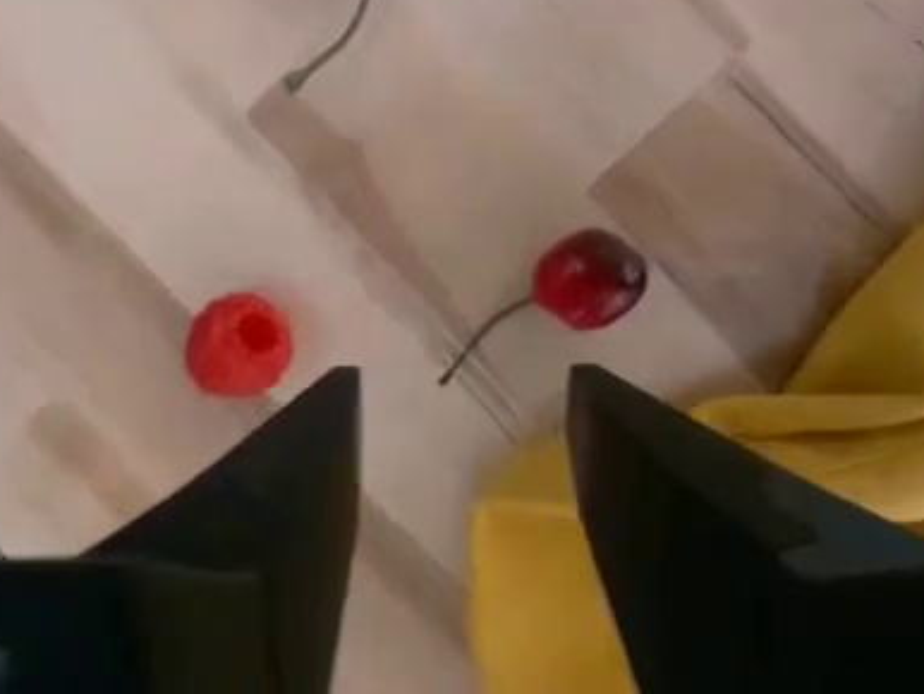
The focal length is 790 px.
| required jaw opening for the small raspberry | 2.3 cm |
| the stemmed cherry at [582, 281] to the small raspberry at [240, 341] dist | 7.2 cm |
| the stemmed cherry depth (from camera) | 15.2 cm |
